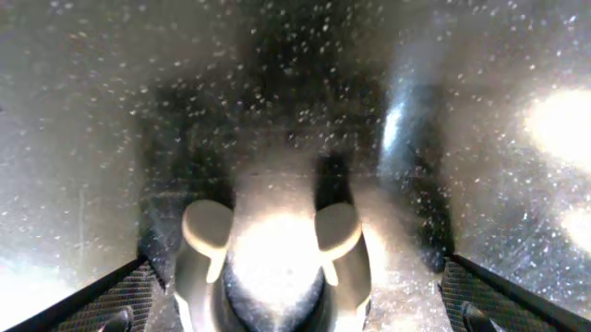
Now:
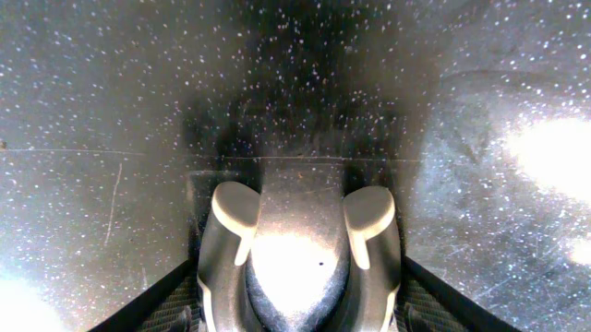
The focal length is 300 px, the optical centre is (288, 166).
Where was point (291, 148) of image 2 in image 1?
[245, 169]
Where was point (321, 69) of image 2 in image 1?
[264, 92]
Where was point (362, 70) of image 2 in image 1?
[306, 91]
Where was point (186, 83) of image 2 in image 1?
[132, 113]
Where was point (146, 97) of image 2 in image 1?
[95, 128]
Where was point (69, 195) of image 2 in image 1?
[37, 220]
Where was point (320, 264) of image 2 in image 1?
[289, 272]
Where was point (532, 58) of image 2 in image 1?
[480, 71]
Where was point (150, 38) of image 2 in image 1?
[89, 72]
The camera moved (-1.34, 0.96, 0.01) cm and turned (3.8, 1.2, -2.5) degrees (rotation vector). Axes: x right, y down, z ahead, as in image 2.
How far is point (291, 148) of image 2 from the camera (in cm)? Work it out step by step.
Match in image 1: (245, 169)
Lens distortion: small
With the camera's turn undone = (245, 169) rotated by (-3.8, -1.2, 2.5) degrees = (238, 187)
Parallax in x = 238 - 291 = -53 px
Pixels from centre = 238 - 288 = -50 px
Depth = (focal length * move right - pixels from centre * move ahead) / parallax = (300 * (-1.34) - (-50) * 0.01) / (-53) = (-402 - (-0.5)) / (-53) = -401.5 / (-53) = 7.6 cm
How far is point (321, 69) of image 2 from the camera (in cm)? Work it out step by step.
Match in image 1: (264, 92)
Lens distortion: small
With the camera's turn undone = (264, 92) rotated by (-3.8, -1.2, 2.5) degrees = (261, 112)
Parallax in x = 261 - 321 = -60 px
Pixels from centre = 261 - 288 = -27 px
Depth = (focal length * move right - pixels from centre * move ahead) / parallax = (300 * (-1.34) - (-27) * 0.01) / (-60) = (-402 - (-0.27)) / (-60) = -401.73 / (-60) = 6.7 cm
